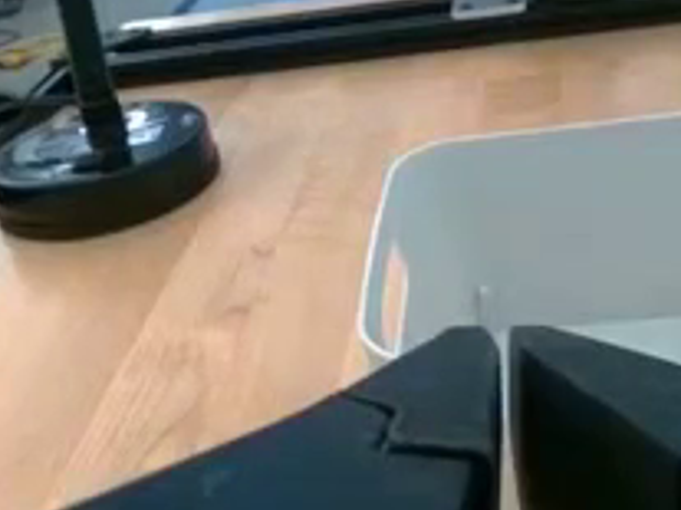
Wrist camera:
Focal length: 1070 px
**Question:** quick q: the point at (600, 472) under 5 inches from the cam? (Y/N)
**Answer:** Y

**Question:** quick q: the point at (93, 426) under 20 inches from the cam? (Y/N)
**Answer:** Y

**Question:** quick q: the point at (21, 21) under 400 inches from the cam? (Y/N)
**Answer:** Y

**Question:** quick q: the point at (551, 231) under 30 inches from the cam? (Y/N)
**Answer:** Y

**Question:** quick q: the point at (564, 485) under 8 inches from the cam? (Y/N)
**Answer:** Y

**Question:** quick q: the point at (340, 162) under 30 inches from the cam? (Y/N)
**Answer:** Y

